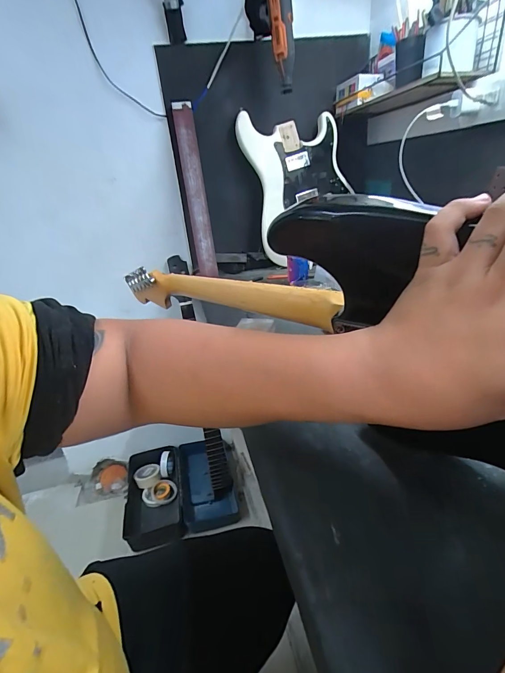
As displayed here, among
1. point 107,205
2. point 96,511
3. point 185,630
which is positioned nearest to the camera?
point 185,630

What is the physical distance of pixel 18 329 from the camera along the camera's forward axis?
0.26 m

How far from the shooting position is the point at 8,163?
0.98 meters

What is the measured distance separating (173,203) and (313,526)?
932 millimetres

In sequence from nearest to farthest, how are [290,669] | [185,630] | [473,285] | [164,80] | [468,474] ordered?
[473,285] < [468,474] < [185,630] < [290,669] < [164,80]

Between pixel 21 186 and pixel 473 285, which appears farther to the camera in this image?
pixel 21 186

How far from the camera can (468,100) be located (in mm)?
639

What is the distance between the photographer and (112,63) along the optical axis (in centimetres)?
86.8

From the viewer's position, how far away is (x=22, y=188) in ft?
3.36

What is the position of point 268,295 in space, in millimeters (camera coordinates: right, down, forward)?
(21, -55, 460)

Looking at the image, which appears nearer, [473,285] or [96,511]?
[473,285]

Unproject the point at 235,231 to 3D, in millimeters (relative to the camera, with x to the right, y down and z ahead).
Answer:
(-61, -371, 1223)

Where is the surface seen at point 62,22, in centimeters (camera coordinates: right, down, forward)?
(-47.4, -78.4, 86.3)

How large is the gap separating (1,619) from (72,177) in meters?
1.16

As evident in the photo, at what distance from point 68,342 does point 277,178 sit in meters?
0.89

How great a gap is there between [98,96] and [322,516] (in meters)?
1.12

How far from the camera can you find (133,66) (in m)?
0.87

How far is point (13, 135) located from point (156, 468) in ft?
3.91

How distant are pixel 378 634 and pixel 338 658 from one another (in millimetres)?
33

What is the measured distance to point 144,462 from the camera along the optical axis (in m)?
1.35

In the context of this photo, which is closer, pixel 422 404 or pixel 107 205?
pixel 422 404

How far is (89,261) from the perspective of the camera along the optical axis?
1110mm

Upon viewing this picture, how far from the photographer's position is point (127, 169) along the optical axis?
102.4cm
